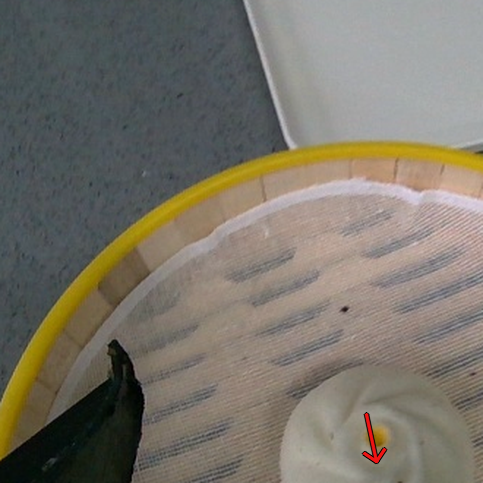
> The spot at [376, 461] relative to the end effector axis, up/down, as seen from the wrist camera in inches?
Offset is 2.2 inches down.
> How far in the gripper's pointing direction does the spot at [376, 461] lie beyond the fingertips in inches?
1.3 inches forward.
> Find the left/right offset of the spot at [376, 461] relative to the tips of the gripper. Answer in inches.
Just about 0.2 inches to the right.
